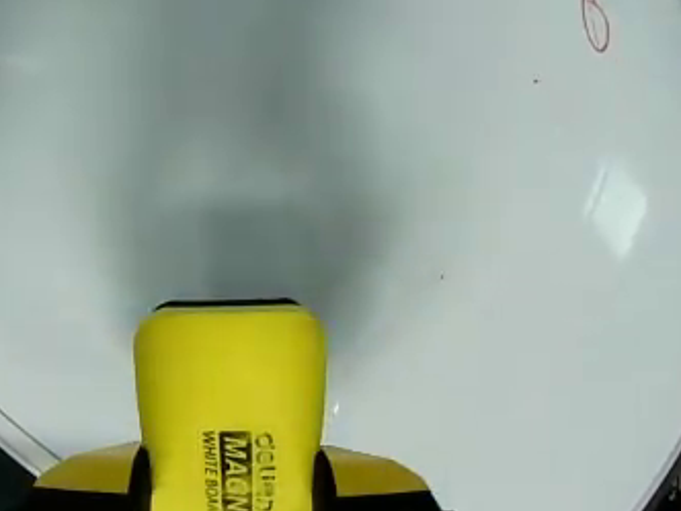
### The point at column 532, row 156 is how far from the camera (cm)?
18.0 centimetres

### What's the depth of the yellow rectangular block eraser in this frame (cm)?
9.3 centimetres

### How far away does the point at column 232, row 454 sit from the point where this was shot (cm)?
9.1 centimetres

